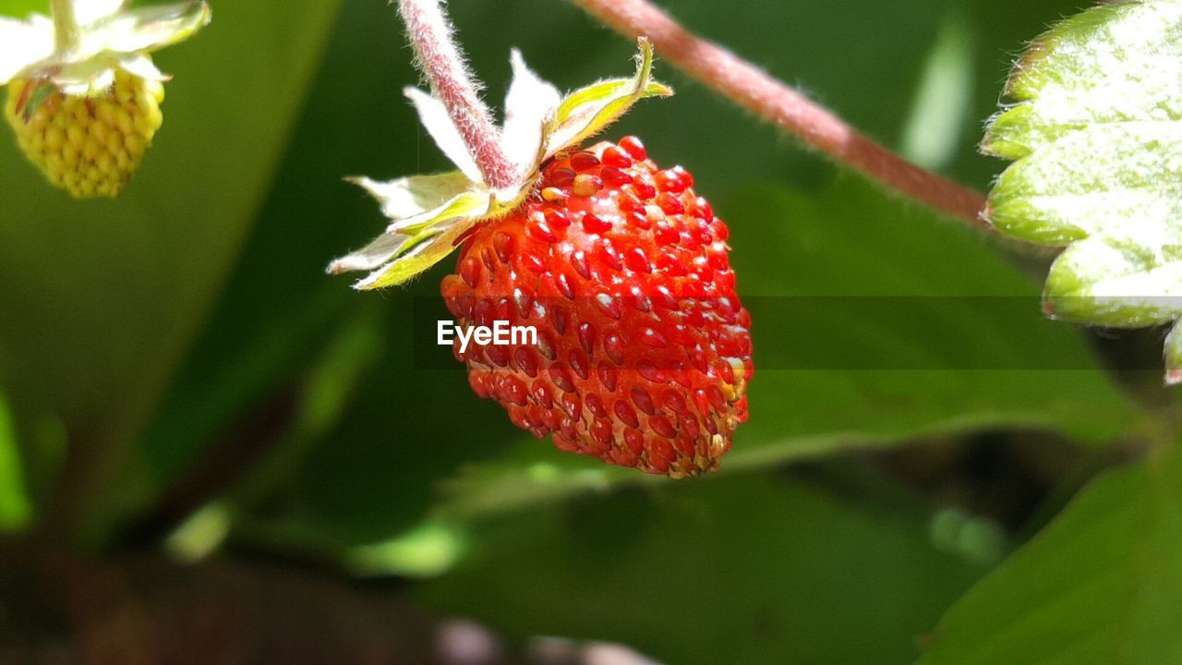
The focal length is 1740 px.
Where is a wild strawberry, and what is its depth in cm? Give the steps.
Location: (581, 278)
Edges: (414, 90), (722, 453)
Apparent size = √((722 - 414)² + (453 - 90)²) = 476 px
True size ≈ 1.9 cm
Distance = focal length × true size / apparent size = 1740 × 1.9 / 476 = 6.9 cm
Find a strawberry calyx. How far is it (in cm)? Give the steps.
Location: (465, 187)
Edges: (331, 272), (650, 47)
Apparent size = √((650 - 331)² + (272 - 47)²) = 390 px
True size ≈ 1.6 cm
Distance = focal length × true size / apparent size = 1740 × 1.6 / 390 = 7.1 cm
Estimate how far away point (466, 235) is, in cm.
7.0
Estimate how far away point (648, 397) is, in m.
0.07
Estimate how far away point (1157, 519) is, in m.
0.09
